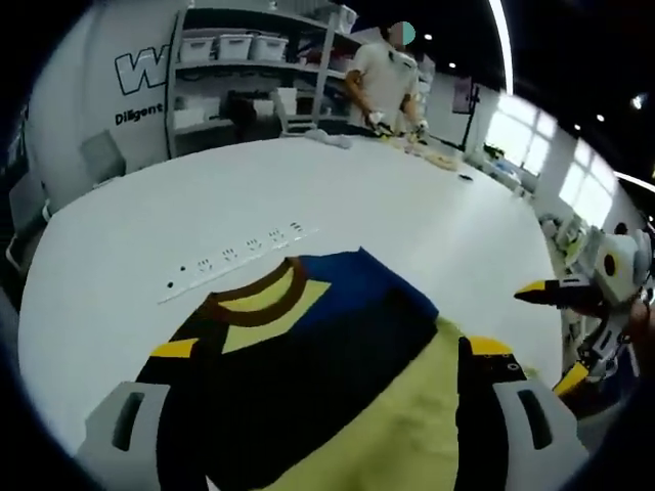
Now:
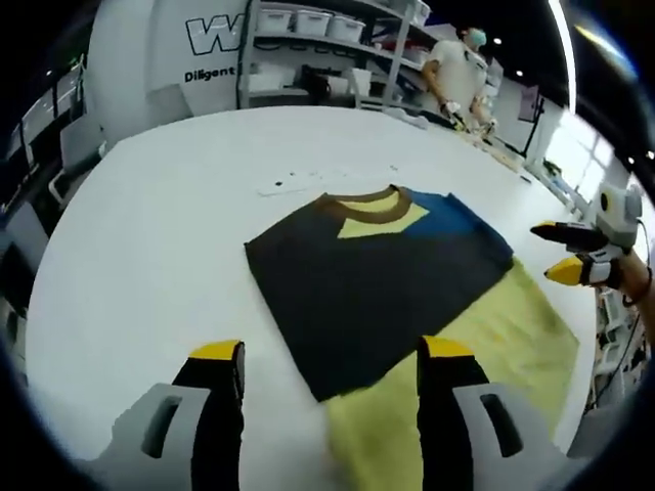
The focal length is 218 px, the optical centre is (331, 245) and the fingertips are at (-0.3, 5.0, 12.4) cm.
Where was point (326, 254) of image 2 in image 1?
[213, 375]
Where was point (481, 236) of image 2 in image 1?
[397, 302]
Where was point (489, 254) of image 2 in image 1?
[406, 324]
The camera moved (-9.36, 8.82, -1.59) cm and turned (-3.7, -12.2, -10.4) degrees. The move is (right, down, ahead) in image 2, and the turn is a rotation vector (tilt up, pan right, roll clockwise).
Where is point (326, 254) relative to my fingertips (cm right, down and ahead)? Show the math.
Match in image 1: (213, 375)
Lens distortion: too large to triangulate
Depth by eye ≈ 20.7 cm
Right of the camera = (x - centre x) * depth / focal length = (326 - 331) * 20.7 / 218 = -0.5 cm
Down from the camera = (y - centre y) * depth / focal length = (254 - 245) * 20.7 / 218 = 0.9 cm
From the fingertips = (right, down, depth) - fingertips = (-0.5, 0.9, 20.7) - (-0.3, 5.0, 12.4) = (-0.2, -4.1, 8.3) cm
Would closing now pinch that exact spot? no
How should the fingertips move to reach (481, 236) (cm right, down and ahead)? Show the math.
Match in image 1: (397, 302)
Lens distortion: too large to triangulate
Depth by eye ≈ 26.3 cm
Right of the camera ≈ 21.9 cm
Down from the camera ≈ -1.2 cm
From the fingertips = (right, down, depth) - fingertips = (21.9, -1.2, 26.3) - (-0.3, 5.0, 12.4) = (22.2, -6.2, 13.9) cm
Would closing now pinch that exact spot? no
